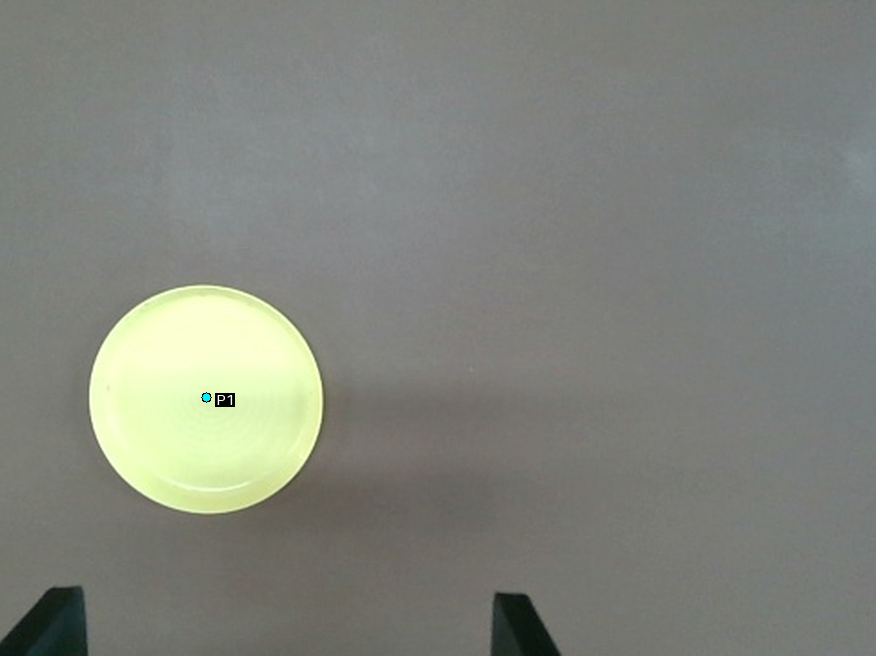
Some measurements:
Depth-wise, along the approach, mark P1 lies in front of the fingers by 0.402 m.
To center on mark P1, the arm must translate left.
